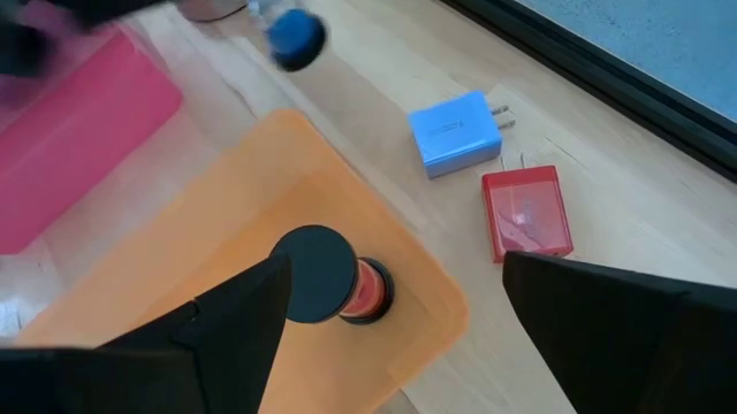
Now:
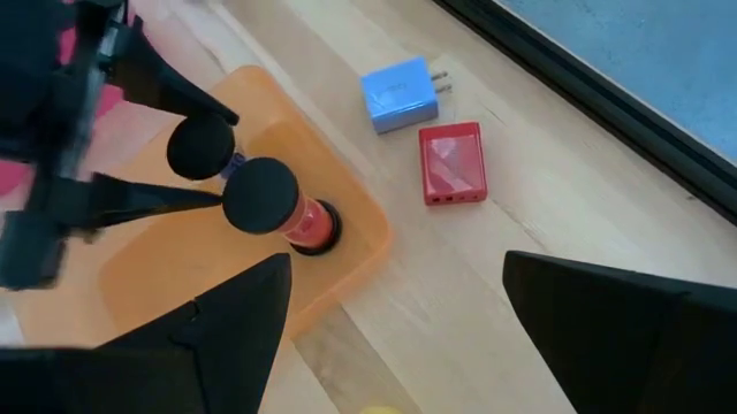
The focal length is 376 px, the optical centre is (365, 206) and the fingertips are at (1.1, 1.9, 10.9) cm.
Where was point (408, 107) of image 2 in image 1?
[468, 149]
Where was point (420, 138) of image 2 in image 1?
[485, 185]
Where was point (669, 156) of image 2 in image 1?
out of view
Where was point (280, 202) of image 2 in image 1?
[337, 284]
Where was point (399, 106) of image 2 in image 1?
[456, 148]
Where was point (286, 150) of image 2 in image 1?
[327, 202]
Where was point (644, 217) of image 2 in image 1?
out of view
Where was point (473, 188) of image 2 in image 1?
[554, 246]
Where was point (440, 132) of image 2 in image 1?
[509, 178]
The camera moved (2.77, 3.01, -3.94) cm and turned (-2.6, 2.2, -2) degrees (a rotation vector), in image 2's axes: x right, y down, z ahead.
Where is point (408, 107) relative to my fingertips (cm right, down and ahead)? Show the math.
Same point in image 1: (468, 149)
Lens distortion: small
Corrected for the turn = (468, 149) rotated by (2.6, -2.2, 2) degrees = (456, 135)
Shift in x = 456 - 408 = 48 px
Pixels from centre = 456 - 365 = 91 px
Depth = (focal length × move right - pixels from centre × move ahead) / shift = (376 × 2.77 - 91 × (-3.94)) / 48 = (1041.52 - (-358.54)) / 48 = 1400.06 / 48 = 29.2 cm
Right of the camera = (x - centre x) × depth / focal length = (408 - 365) × 29.2 / 376 = 3.3 cm
Down from the camera = (y - centre y) × depth / focal length = (107 - 206) × 29.2 / 376 = -7.7 cm
From the fingertips = (right, down, depth) - fingertips = (3.3, -7.7, 29.2) - (1.1, 1.9, 10.9) = (2.2, -9.6, 18.3) cm
Would the fingertips close on that exact spot? no
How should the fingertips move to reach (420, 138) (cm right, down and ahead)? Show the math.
Same point in image 1: (485, 185)
Lens distortion: small
Corrected for the turn = (485, 185) rotated by (2.6, -2.2, 2) degrees = (471, 172)
Shift in x = 471 - 420 = 51 px
Pixels from centre = 471 - 365 = 106 px
Depth = (focal length × move right - pixels from centre × move ahead) / shift = (376 × 2.77 - 106 × (-3.94)) / 51 = (1041.52 - (-417.64)) / 51 = 1459.16 / 51 = 28.6 cm
Right of the camera = (x - centre x) × depth / focal length = (420 - 365) × 28.6 / 376 = 4.2 cm
Down from the camera = (y - centre y) × depth / focal length = (138 - 206) × 28.6 / 376 = -5.2 cm
From the fingertips = (right, down, depth) - fingertips = (4.2, -5.2, 28.6) - (1.1, 1.9, 10.9) = (3.1, -7.1, 17.7) cm
Would the fingertips close on that exact spot? no
